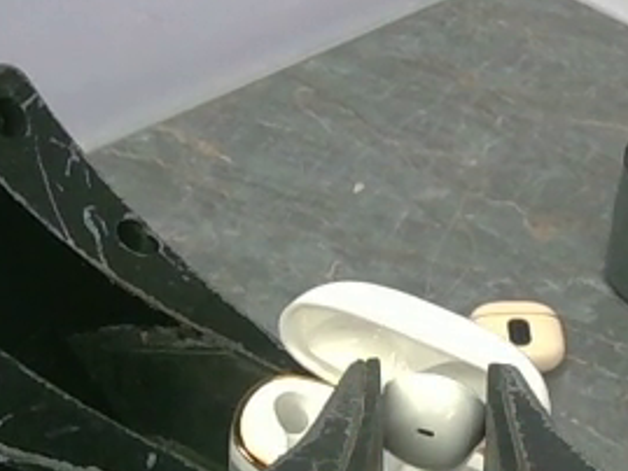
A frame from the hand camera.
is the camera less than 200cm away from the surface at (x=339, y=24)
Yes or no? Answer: Yes
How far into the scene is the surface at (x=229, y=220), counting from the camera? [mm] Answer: Depth: 603mm.
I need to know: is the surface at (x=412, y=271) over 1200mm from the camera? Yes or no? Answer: No
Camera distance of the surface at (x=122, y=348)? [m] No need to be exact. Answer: Close to 0.20m.
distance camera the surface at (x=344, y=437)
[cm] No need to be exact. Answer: It's roughly 11cm from the lens.
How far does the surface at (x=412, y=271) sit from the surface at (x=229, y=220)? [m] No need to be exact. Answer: My estimate is 0.13m.
